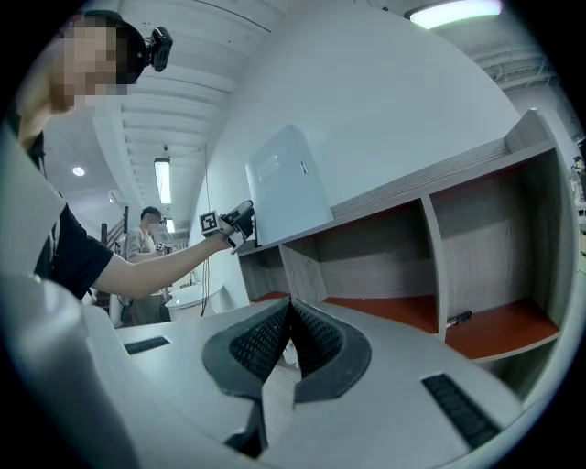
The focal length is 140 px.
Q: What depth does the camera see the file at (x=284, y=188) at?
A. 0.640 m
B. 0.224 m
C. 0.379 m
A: C
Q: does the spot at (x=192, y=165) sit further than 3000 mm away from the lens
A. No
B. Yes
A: A
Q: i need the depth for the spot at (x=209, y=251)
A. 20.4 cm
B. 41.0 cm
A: B
